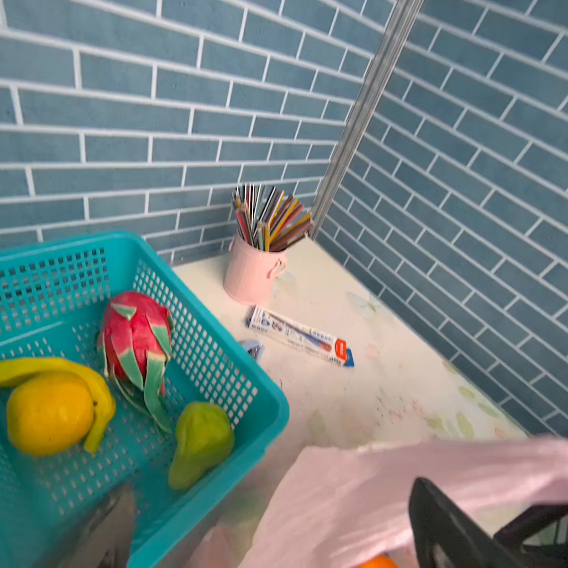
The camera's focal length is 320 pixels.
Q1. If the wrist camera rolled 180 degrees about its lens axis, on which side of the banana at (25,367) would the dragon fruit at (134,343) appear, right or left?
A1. left

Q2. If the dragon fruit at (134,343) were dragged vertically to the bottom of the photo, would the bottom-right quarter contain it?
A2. no

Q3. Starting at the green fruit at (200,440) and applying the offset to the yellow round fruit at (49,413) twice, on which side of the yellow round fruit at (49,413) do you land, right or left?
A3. left

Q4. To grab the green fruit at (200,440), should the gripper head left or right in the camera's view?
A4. left

